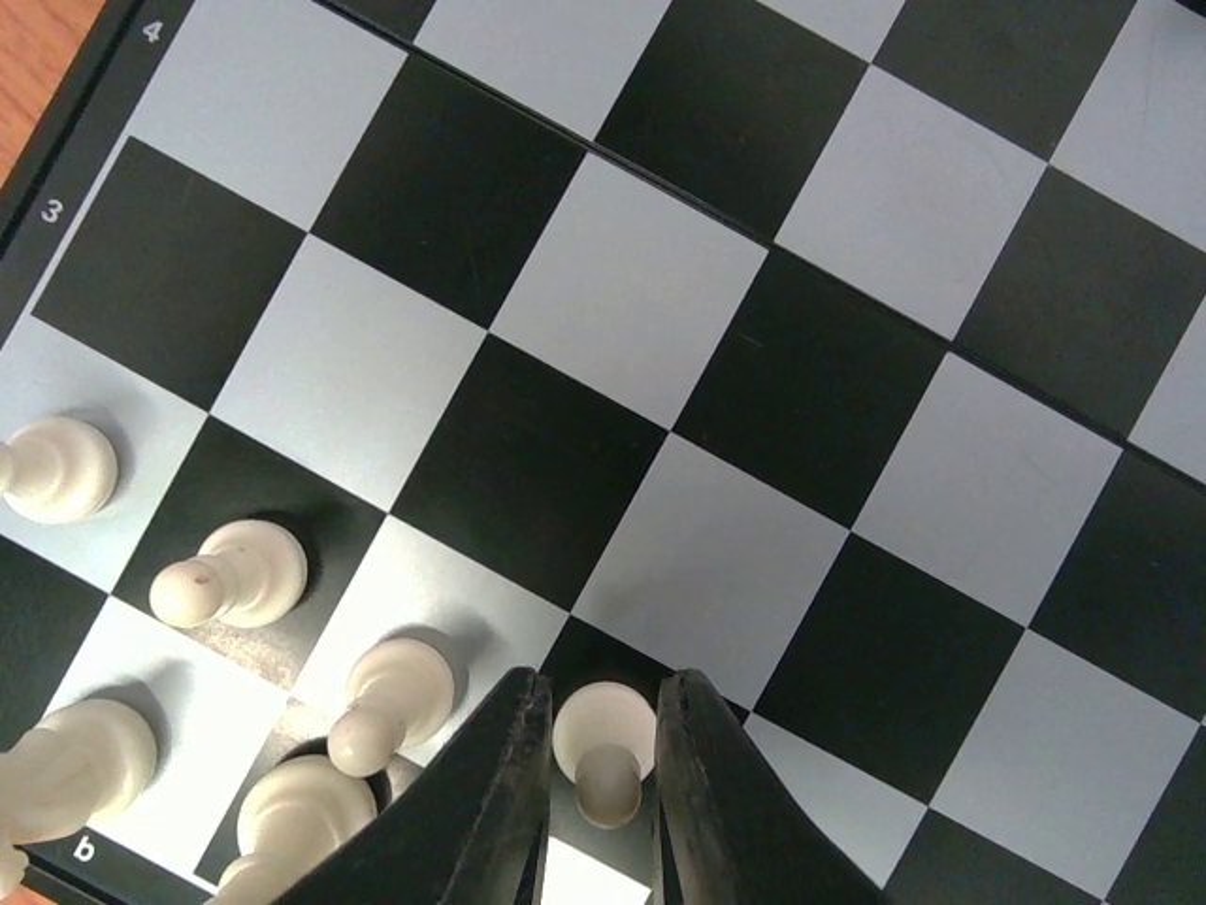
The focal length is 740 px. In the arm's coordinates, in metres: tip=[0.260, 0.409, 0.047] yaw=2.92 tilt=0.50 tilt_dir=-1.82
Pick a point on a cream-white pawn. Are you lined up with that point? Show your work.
Cream-white pawn: at (605, 730)
Spot straight below the gripper: (612, 668)
Gap right in the picture ~ -0.001 m
Gap up in the picture ~ -0.007 m
Picture right, in the arm's axes = (cos(yaw), sin(yaw)) = (cos(2.92), sin(2.92)) = (-0.976, 0.220)
Picture up, in the arm's axes = (-sin(yaw), cos(yaw)) = (-0.220, -0.976)
Move = gap right * picture right + gap up * picture up = -0.001 * (-0.976, 0.220) + (-0.007) * (-0.220, -0.976) = (0.003, 0.007) m
Target = tip + move = (0.260, 0.409) + (0.003, 0.007) = (0.263, 0.416) m
Distance to move = sqrt(0.003**2 + 0.007**2) = 0.008 m
Lined up (within 0.02 m)? 0.008 < 0.02, so yes
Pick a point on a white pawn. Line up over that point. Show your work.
White pawn: at (245, 579)
Spot straight below the gripper: (612, 668)
Gap right in the picture ~ -0.050 m
Gap up in the picture ~ 0.015 m
Picture right, in the arm's axes = (cos(yaw), sin(yaw)) = (cos(2.92), sin(2.92)) = (-0.976, 0.220)
Picture up, in the arm's axes = (-sin(yaw), cos(yaw)) = (-0.220, -0.976)
Move = gap right * picture right + gap up * picture up = -0.050 * (-0.976, 0.220) + 0.015 * (-0.220, -0.976) = (0.046, -0.026) m
Target = tip + move = (0.260, 0.409) + (0.046, -0.026) = (0.306, 0.383) m
Distance to move = sqrt(0.046**2 + (-0.026)**2) = 0.053 m
Lined up before the move (within 0.02 m)? 0.053 >= 0.02, so no
